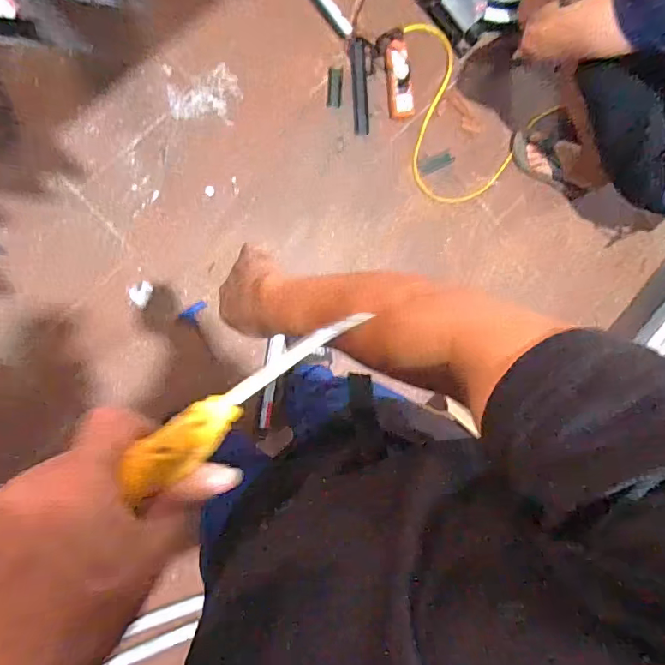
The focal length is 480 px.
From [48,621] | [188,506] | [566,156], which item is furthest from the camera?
[566,156]

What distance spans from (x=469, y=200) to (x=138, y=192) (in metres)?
0.88

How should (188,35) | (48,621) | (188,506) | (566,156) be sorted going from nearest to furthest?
(48,621) → (188,506) → (188,35) → (566,156)

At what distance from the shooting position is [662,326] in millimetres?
1387

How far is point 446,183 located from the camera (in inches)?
53.45

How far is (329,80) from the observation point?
49.94 inches

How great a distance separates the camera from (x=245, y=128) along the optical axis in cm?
124.2

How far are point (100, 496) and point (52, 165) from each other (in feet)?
3.83

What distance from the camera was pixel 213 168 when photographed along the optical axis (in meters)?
1.23

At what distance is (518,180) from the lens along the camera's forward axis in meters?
1.39

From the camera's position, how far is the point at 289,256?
1268 mm

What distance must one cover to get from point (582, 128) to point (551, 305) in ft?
1.61

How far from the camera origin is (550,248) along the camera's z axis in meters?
1.42

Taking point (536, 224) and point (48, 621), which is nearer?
point (48, 621)

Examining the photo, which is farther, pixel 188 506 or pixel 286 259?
pixel 286 259

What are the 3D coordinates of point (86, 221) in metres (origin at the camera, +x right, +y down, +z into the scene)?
(-0.606, -0.273, 1.189)

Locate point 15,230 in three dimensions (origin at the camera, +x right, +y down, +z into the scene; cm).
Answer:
(-76.4, -24.5, 116.7)

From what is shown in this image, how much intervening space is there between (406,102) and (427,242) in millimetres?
372

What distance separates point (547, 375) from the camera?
0.22m

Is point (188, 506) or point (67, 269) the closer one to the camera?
point (188, 506)

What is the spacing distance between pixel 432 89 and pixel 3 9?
1.15 metres

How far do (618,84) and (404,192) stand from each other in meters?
0.55

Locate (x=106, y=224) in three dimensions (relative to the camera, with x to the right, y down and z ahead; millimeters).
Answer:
(-558, -268, 1195)
